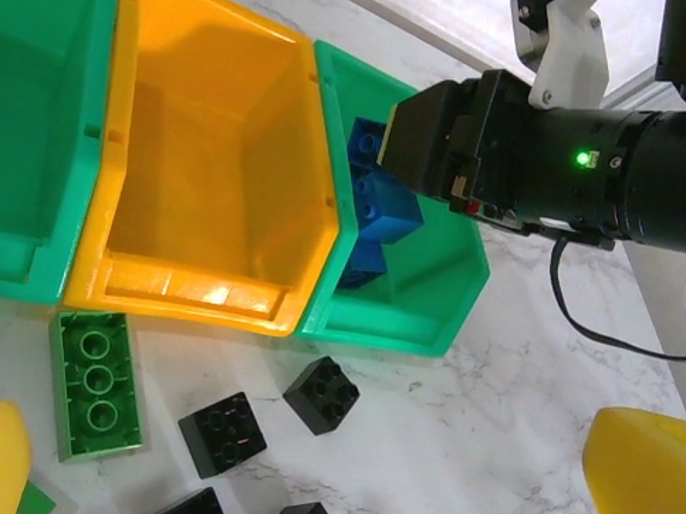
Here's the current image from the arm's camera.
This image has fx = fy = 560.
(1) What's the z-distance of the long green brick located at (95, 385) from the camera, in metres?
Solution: ~0.244 metres
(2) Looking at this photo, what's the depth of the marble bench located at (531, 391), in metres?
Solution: ~0.474 metres
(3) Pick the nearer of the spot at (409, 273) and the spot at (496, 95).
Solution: the spot at (496, 95)
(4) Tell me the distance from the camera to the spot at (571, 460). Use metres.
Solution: ~0.467 metres
